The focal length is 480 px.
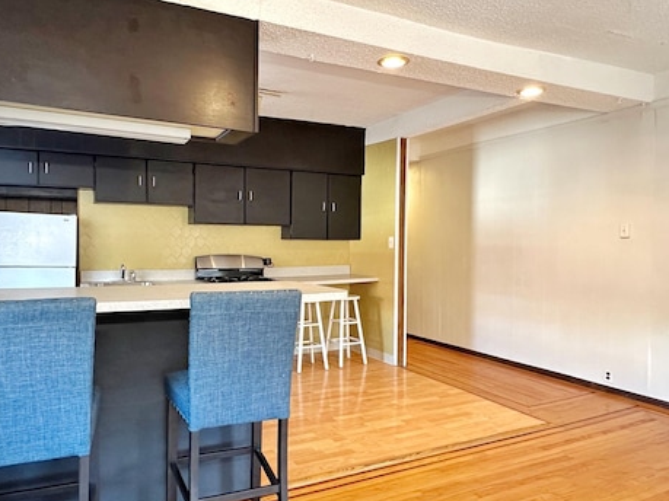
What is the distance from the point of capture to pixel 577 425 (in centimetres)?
343

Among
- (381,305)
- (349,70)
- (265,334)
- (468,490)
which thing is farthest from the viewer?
(381,305)

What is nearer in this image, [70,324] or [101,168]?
[70,324]

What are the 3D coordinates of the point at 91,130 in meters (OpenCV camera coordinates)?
(-1.14, -0.56, 2.18)

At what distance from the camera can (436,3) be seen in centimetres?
246

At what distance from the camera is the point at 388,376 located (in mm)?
4517

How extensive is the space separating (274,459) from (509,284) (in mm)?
3237

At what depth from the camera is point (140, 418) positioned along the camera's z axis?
2051mm

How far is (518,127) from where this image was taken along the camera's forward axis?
489 centimetres

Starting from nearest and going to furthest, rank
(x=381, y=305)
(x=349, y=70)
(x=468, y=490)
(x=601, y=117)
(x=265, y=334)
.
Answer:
(x=265, y=334), (x=468, y=490), (x=349, y=70), (x=601, y=117), (x=381, y=305)

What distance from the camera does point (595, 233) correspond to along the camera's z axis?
427 centimetres

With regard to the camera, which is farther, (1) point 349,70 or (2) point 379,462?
(1) point 349,70

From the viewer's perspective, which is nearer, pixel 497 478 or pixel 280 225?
pixel 497 478

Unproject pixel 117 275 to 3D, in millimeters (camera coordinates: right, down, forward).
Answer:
(-1997, 234, 4278)

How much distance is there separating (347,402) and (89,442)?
8.03 feet

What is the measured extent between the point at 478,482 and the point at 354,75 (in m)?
2.75

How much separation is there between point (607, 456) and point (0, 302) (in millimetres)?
3200

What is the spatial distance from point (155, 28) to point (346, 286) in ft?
11.9

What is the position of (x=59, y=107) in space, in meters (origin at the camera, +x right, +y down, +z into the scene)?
(-1.10, -0.57, 1.85)

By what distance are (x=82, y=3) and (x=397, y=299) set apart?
3.81 metres

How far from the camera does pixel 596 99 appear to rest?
3.61m

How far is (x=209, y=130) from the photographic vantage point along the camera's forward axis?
2.29m

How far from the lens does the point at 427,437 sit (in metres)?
3.11
